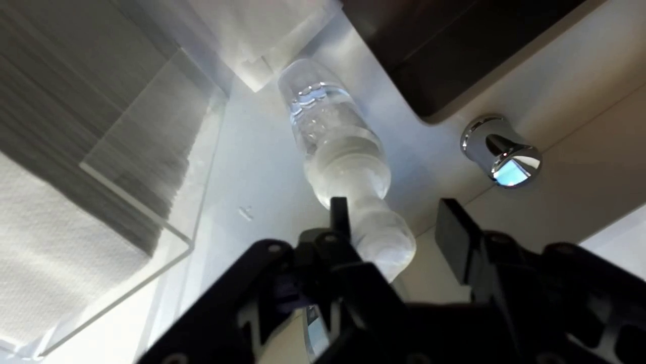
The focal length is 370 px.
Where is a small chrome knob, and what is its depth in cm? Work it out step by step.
Pixel: (499, 151)
Edges: (471, 122), (529, 181)
Apparent size = √((529 − 471)² + (181 − 122)²) = 83 px
Real size ≈ 7.0 cm
Distance = focal length × real size ÷ apparent size = 370 × 7.0 ÷ 83 = 31.2 cm
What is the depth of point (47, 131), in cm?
12.6
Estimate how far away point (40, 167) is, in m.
0.12
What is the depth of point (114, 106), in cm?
16.5
